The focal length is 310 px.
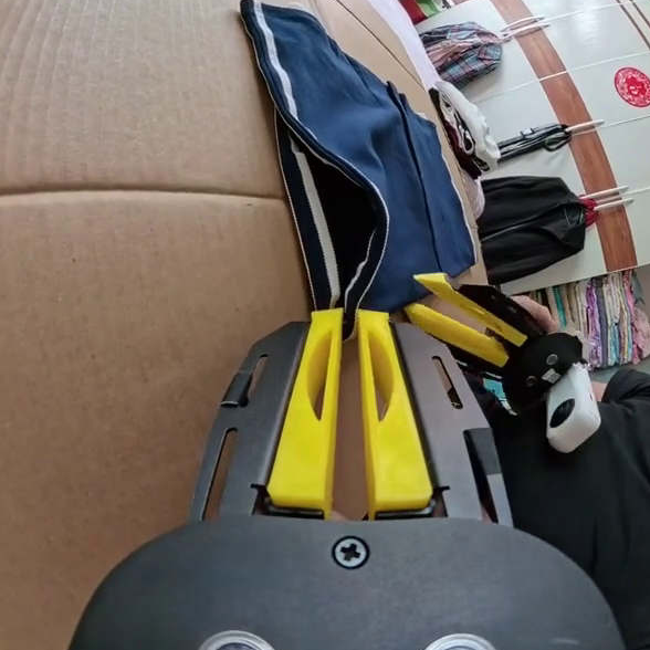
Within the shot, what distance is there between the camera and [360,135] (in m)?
0.44

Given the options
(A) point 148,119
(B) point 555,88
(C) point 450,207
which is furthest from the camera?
(B) point 555,88

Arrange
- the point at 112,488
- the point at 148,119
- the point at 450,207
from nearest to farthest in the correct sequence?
the point at 112,488 < the point at 148,119 < the point at 450,207

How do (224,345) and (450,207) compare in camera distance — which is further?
(450,207)

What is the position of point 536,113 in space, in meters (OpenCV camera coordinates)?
(2.216, -2.227, 2.334)

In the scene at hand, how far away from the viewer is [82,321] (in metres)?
0.16

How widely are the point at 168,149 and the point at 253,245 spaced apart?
4.47 inches

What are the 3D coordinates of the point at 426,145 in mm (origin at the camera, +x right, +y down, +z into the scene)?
(286, -514, 772)

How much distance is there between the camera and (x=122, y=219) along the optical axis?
0.18 m

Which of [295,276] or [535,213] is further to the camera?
[535,213]

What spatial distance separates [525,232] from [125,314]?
328.1 cm

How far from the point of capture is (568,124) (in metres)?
2.17

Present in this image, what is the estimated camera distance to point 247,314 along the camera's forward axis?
0.26 metres

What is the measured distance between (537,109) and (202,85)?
3.74 m

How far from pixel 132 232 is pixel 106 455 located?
14.6cm

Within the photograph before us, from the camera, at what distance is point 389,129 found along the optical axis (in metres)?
0.53

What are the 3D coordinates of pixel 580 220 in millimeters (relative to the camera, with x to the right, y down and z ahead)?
(2433, -978, 2239)

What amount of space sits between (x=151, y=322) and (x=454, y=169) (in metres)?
1.36

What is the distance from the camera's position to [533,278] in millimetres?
2781

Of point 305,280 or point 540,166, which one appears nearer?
point 305,280

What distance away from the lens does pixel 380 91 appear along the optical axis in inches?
21.79

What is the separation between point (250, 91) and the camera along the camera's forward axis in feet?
0.97
